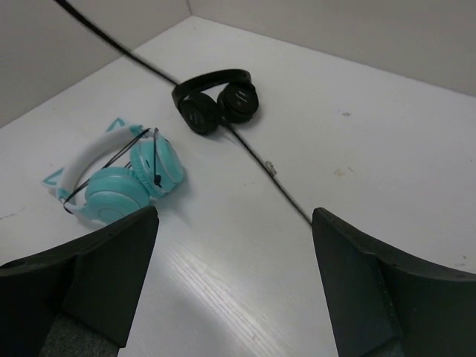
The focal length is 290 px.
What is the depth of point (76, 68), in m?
0.683
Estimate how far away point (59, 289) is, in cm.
7.2
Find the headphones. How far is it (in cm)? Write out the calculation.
Location: (236, 104)
Opposite edges: (180, 112), (254, 88)
Apparent size = √((254 - 180)² + (112 - 88)²) = 78 px
Real size ≈ 13.5 cm
Distance = focal length · real size / apparent size = 290 · 13.5 / 78 = 50.2 cm
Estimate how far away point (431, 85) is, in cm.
50.1
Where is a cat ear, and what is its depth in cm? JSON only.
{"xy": [50, 182], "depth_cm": 46.1}
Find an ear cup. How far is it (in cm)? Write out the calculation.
Location: (114, 195)
Opposite edges: (86, 205), (138, 180)
Apparent size = √((138 - 86)² + (205 - 180)²) = 58 px
Real size ≈ 7.2 cm
Distance = focal length · real size / apparent size = 290 · 7.2 / 58 = 36.0 cm
